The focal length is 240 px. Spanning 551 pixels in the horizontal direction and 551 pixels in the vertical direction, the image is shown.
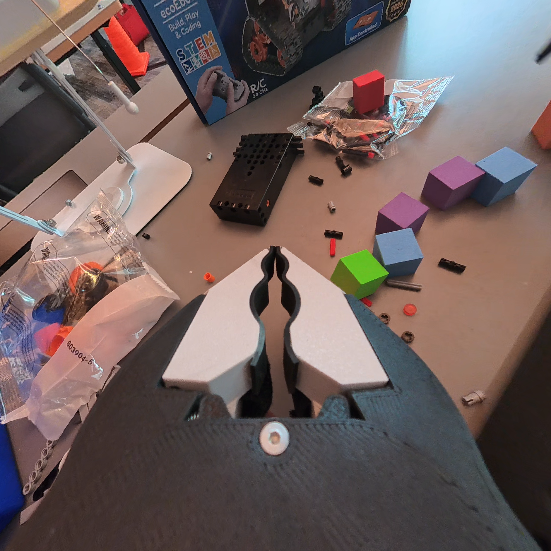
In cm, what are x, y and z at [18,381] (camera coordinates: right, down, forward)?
(-23.4, 9.6, 21.7)

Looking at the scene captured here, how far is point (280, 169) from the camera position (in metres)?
0.241

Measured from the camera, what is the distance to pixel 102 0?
1139 mm

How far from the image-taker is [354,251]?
200 mm

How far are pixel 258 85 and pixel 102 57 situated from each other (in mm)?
4426

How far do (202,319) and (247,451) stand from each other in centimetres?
4.6

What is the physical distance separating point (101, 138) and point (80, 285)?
1.124 feet

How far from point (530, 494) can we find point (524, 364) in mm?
62

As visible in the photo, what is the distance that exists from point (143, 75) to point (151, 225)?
127.05 inches

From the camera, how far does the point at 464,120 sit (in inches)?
8.81

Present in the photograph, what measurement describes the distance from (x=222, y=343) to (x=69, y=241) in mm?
286

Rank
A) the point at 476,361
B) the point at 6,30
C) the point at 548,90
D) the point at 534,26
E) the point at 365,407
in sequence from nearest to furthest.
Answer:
the point at 365,407, the point at 476,361, the point at 6,30, the point at 548,90, the point at 534,26

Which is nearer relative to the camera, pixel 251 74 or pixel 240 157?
pixel 240 157

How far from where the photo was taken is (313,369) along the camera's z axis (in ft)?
0.220

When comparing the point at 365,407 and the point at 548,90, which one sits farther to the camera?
the point at 548,90

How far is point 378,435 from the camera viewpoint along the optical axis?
50mm

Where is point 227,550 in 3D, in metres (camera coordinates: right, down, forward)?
(-0.007, 0.042, 0.037)

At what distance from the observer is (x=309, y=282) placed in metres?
0.102

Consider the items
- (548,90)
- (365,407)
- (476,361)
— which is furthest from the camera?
(548,90)

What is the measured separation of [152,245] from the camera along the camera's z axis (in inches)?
10.76

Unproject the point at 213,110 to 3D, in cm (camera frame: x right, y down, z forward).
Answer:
(-8.7, -23.3, 33.1)

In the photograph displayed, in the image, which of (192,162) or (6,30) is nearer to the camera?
(6,30)

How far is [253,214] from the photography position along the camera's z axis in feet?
0.740
